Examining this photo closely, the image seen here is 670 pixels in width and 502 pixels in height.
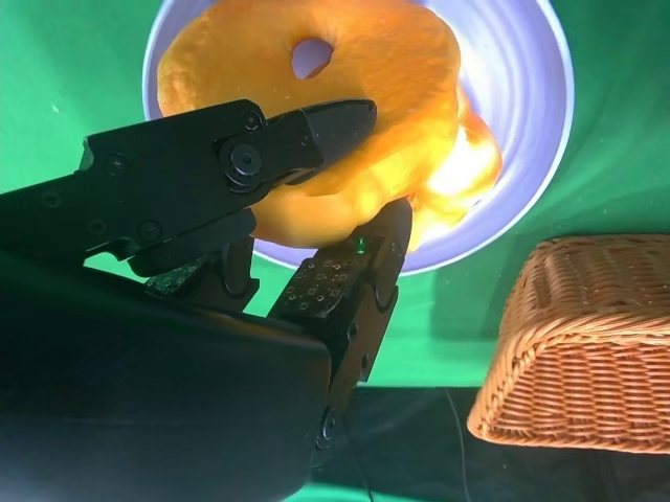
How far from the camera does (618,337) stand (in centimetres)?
18.8

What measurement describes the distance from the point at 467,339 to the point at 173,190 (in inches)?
13.37

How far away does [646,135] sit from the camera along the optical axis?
201 mm

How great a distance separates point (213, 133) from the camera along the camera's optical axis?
0.076m

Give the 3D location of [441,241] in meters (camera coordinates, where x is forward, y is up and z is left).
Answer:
(0.251, 0.005, -0.062)

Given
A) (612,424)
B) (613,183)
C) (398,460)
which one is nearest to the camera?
(613,183)

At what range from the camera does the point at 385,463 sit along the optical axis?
75.5 cm

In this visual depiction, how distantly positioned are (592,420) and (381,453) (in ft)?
1.723

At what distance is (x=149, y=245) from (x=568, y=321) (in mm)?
186

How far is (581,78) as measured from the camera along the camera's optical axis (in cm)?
18.3

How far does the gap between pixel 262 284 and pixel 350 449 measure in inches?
22.87

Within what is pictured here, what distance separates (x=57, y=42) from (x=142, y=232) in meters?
0.180

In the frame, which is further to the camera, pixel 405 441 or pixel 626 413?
pixel 405 441

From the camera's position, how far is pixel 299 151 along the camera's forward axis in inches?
3.43

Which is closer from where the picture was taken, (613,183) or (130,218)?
(130,218)

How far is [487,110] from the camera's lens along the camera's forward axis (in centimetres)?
19.4

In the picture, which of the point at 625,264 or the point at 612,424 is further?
the point at 612,424

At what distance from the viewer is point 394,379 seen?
43.8cm

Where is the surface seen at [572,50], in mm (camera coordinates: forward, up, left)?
(174, 86, -100)

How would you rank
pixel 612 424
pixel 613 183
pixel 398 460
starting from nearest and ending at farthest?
pixel 613 183
pixel 612 424
pixel 398 460

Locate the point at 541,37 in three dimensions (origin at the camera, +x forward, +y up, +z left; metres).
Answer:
(0.161, 0.085, -0.081)

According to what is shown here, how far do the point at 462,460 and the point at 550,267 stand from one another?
2.046ft

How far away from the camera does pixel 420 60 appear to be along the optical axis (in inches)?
4.51
